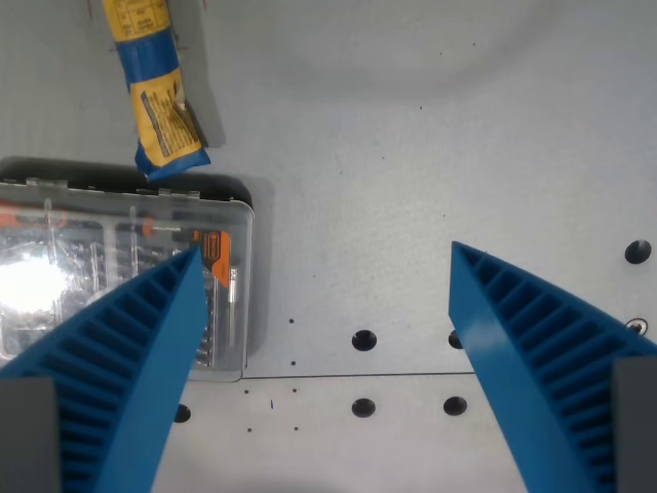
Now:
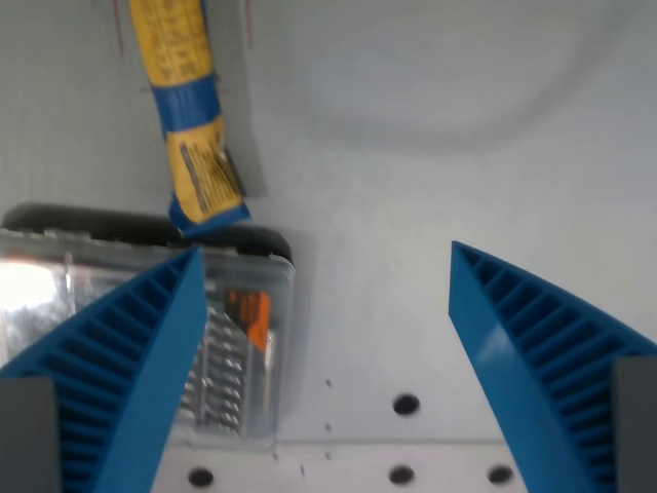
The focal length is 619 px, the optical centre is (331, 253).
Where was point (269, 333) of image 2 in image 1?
[232, 270]
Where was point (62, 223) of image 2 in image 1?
[42, 173]
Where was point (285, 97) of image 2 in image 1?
[238, 51]
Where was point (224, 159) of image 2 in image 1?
[183, 109]
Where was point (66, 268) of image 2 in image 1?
[45, 213]
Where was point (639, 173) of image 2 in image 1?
[562, 116]
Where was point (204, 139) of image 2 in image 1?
[163, 88]
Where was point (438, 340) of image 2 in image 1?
[390, 278]
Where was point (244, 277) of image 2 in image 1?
[207, 219]
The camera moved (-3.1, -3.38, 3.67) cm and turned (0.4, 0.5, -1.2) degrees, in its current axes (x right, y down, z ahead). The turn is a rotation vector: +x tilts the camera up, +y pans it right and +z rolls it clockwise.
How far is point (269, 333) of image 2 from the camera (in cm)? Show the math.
In image 1: (232, 270)
Lens distortion: small
Corrected for the turn = (232, 270) rotated by (-0.4, -0.5, 1.2) degrees = (226, 272)
Parallax in y = 272 − 333 = -61 px
Pixels from centre = 272 − 253 = 19 px
Depth = (focal length × move down − pixels from centre × move ahead) ÷ parallax = (619 × (-3.38) − 19 × 3.67) ÷ (-61) = (-2092.22 − 69.73) ÷ (-61) = -2161.95 ÷ (-61) = 35.4 cm
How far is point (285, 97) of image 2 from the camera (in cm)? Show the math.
In image 1: (238, 51)
Lens distortion: small
Corrected for the turn = (238, 51) rotated by (-0.4, -0.5, 1.2) degrees = (237, 54)
Parallax in x = 237 − 285 = -48 px
Pixels from centre = 237 − 331 = -94 px
Depth = (focal length × move right − pixels from centre × move ahead) ÷ parallax = (619 × (-3.1) − (-94) × 3.67) ÷ (-48) = (-1918.9 − (-344.98)) ÷ (-48) = -1573.92 ÷ (-48) = 32.8 cm
